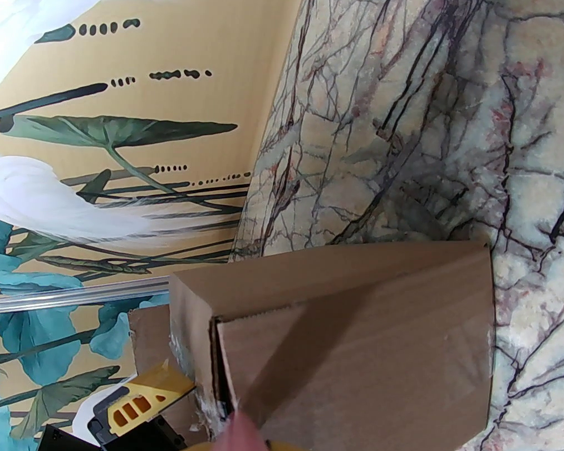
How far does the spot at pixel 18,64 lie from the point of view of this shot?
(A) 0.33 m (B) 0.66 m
(A)
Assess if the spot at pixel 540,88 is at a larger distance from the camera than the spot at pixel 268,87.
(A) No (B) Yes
(A)
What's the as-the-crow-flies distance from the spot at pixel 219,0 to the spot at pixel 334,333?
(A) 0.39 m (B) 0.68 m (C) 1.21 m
(A)
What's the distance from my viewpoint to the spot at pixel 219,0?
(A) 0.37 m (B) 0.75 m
(A)
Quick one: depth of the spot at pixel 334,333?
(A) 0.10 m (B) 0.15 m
(B)
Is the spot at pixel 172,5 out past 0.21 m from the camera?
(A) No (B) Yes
(B)
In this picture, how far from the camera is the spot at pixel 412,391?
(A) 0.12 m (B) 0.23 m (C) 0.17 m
(C)
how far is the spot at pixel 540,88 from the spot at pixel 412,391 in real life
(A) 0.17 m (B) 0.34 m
(A)
